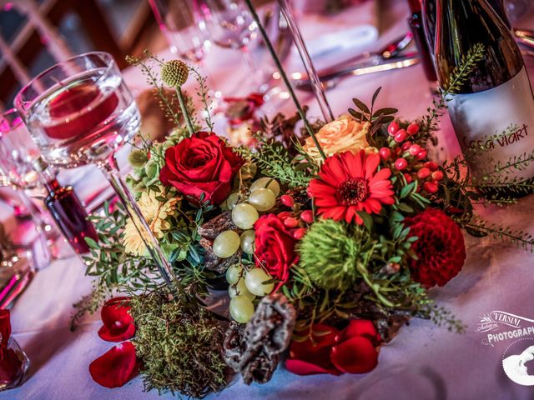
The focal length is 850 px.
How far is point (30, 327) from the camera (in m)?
0.844
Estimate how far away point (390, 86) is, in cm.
97.6
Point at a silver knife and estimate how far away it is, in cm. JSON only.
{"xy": [360, 71], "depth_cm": 103.5}
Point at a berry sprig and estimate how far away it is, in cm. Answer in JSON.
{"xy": [410, 157], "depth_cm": 64.0}
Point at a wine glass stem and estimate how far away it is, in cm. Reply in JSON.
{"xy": [140, 225], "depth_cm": 67.4}
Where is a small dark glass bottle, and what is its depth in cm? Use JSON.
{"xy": [67, 210], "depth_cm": 90.3}
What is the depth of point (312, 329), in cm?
62.1
